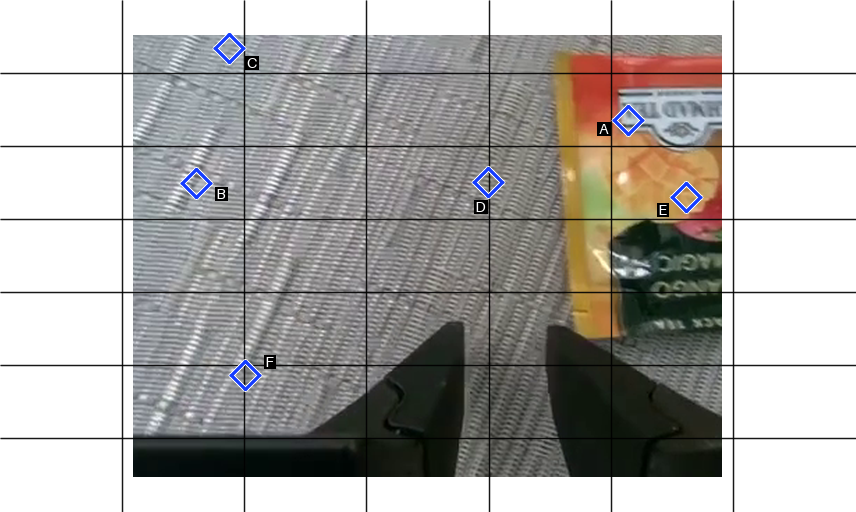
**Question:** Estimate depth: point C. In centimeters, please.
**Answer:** 12.5

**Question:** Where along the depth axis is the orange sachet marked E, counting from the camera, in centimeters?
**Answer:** 11.3

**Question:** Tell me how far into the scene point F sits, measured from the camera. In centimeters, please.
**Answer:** 11.3

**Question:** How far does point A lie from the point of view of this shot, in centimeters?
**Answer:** 11.7

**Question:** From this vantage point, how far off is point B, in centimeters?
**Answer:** 12.0

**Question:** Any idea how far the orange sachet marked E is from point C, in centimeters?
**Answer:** 12.7

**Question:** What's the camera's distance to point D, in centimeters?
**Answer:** 11.8

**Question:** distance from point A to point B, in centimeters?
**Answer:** 11.3

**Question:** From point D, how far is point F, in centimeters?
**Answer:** 7.7

